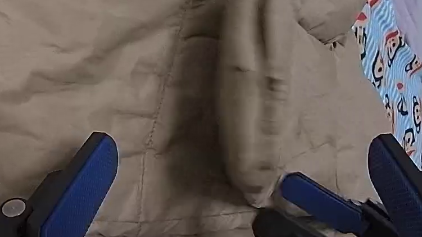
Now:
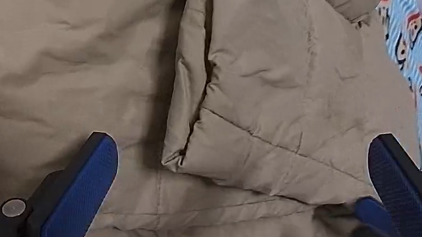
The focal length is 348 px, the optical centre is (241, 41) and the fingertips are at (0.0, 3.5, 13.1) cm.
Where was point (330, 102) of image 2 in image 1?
[300, 120]
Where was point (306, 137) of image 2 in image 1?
[282, 151]
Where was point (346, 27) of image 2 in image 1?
[319, 49]
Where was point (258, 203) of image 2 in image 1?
[233, 214]
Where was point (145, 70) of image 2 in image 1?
[130, 89]
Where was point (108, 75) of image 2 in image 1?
[95, 94]
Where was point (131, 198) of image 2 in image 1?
[116, 206]
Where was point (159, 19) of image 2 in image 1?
[143, 42]
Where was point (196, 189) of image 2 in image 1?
[175, 199]
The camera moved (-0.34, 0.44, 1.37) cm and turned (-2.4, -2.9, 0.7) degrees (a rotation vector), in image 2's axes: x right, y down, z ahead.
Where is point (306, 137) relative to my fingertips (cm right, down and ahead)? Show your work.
Match in image 1: (282, 151)
Lens distortion: small
Without the rotation = (282, 151) rotated by (2.4, 2.9, -0.7) degrees = (301, 135)
Parallax in x = 301 - 306 = -5 px, too small to triangulate
Depth ≈ 20.1 cm
Right of the camera ≈ 3.9 cm
Down from the camera ≈ 5.8 cm
From the fingertips = (right, down, depth) - fingertips = (3.9, 5.8, 20.1) - (0.0, 3.5, 13.1) = (3.9, 2.3, 7.0) cm
Between the fingers? no
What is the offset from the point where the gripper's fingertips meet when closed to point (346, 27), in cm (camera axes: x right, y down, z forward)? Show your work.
Match in image 1: (319, 49)
Lens distortion: small
Without the rotation = (319, 49) rotated by (2.4, 2.9, -0.7) degrees = (338, 33)
Parallax in x = 338 - 346 = -8 px, too small to triangulate
Depth ≈ 27.0 cm
Right of the camera ≈ 8.5 cm
Down from the camera ≈ -1.1 cm
From the fingertips = (right, down, depth) - fingertips = (8.5, -1.1, 27.0) - (0.0, 3.5, 13.1) = (8.5, -4.6, 13.9) cm
Between the fingers? no
